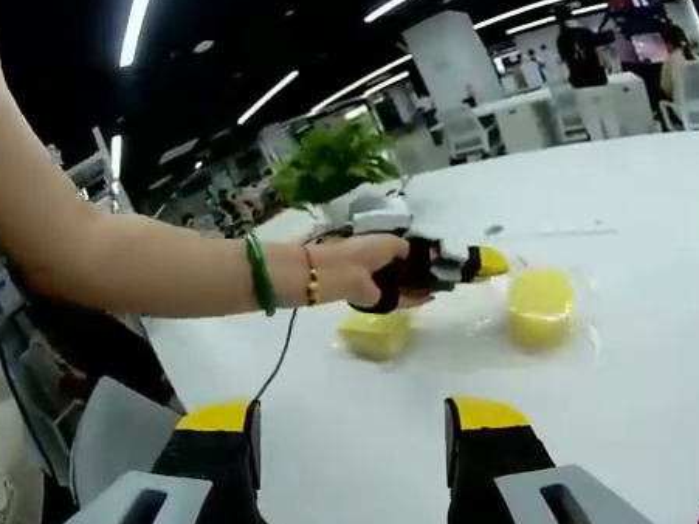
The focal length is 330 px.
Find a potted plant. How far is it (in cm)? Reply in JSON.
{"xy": [334, 163], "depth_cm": 84.8}
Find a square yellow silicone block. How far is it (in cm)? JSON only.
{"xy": [374, 337], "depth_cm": 41.2}
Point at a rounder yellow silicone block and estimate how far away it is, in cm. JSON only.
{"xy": [540, 298], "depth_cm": 32.0}
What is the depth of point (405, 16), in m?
4.32
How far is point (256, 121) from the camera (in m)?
5.19
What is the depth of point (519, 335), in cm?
33.7
